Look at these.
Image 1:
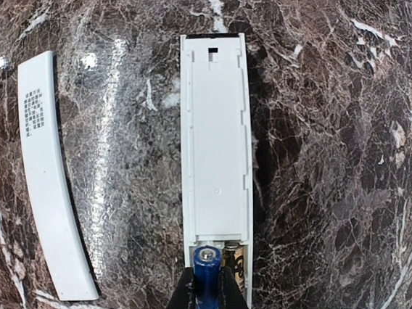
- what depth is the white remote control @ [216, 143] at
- About 10.0 centimetres.
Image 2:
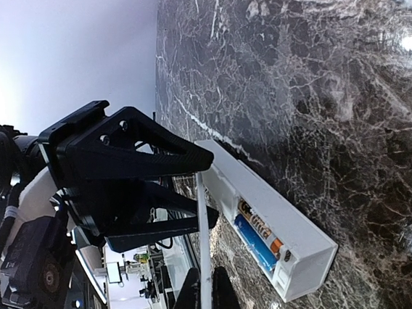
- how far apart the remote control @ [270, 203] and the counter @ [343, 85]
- About 6.6 centimetres.
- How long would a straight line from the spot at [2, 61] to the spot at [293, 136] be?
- About 76.1 centimetres.
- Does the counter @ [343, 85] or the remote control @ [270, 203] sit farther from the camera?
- The remote control.
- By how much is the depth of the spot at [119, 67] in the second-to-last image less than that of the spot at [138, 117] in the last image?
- 3.5 centimetres.
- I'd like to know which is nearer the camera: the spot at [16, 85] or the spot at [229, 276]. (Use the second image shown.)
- The spot at [229, 276].
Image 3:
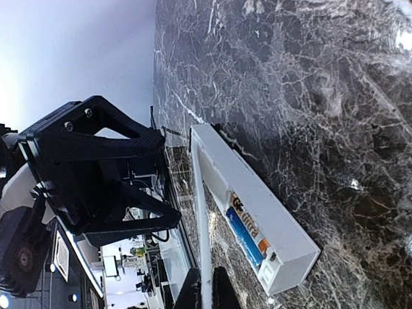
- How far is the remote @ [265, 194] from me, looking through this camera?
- About 13.6 centimetres.
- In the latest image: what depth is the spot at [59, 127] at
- About 13.7 centimetres.
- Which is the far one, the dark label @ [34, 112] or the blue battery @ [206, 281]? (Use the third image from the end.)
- The dark label.
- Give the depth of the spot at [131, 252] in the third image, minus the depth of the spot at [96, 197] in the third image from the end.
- 322.6 centimetres.
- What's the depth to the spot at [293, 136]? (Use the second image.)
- About 11.8 centimetres.
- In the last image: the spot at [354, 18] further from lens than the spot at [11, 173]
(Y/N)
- N.
